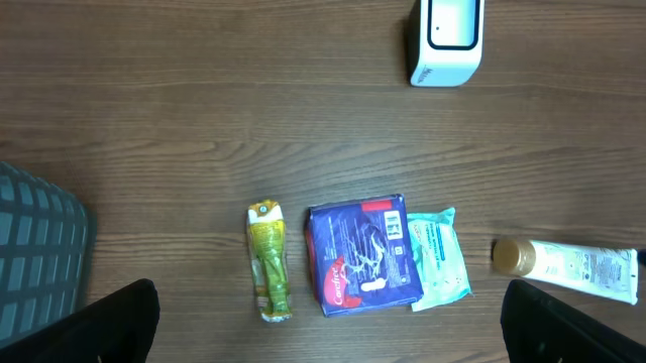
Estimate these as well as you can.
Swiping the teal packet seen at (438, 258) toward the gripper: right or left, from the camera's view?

left

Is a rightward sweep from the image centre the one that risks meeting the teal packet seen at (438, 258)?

yes

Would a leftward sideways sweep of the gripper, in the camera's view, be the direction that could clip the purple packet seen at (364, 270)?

no

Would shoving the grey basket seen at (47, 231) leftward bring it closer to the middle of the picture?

no

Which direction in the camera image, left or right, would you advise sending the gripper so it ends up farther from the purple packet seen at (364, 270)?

left

